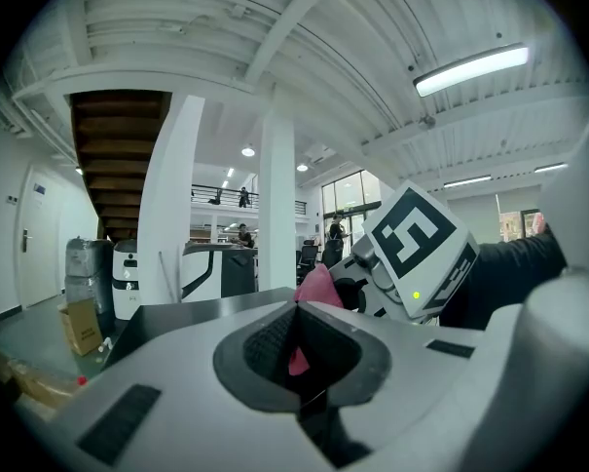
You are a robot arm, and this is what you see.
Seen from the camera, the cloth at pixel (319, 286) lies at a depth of 162 millimeters.
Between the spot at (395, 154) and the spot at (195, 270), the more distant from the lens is the spot at (395, 154).
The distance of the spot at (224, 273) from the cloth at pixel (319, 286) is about 1280 millimeters.
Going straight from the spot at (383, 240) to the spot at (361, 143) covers 2576 millimeters.
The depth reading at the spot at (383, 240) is 115 millimeters.
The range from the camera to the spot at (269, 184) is 1039 millimeters.
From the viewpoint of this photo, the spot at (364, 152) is 2006 millimeters away.
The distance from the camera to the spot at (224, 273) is 1227 millimeters.
